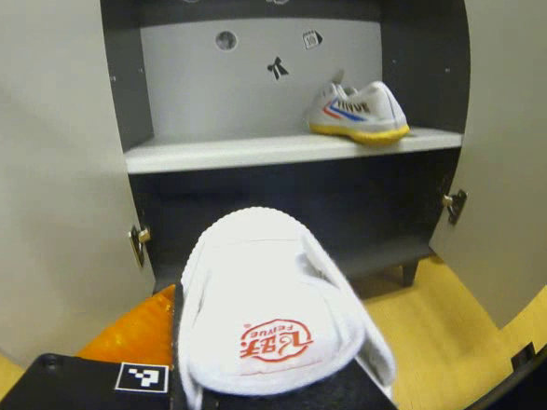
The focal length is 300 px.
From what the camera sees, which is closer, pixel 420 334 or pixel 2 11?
pixel 2 11

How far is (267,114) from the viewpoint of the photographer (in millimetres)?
536

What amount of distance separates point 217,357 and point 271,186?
486 millimetres

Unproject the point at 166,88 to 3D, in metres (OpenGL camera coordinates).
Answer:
(-0.186, 0.236, -0.468)

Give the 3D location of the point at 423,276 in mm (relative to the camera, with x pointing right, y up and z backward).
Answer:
(294, -163, -511)

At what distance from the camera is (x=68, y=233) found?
162 mm

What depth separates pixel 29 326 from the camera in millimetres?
108

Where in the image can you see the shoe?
(265,309)

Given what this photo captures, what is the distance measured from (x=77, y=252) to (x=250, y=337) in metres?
0.149

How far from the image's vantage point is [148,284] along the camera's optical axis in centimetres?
34.1

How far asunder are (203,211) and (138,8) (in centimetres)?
43.2

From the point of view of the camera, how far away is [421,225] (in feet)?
1.532

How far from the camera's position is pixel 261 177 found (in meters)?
0.553

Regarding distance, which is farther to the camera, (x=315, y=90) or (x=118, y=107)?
(x=315, y=90)

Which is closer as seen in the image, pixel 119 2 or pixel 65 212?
pixel 65 212

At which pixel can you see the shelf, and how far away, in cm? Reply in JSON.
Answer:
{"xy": [261, 148], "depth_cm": 30.2}

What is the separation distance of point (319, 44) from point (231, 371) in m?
0.563

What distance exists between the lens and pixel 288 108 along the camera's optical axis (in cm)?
53.8

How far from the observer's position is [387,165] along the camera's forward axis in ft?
1.811
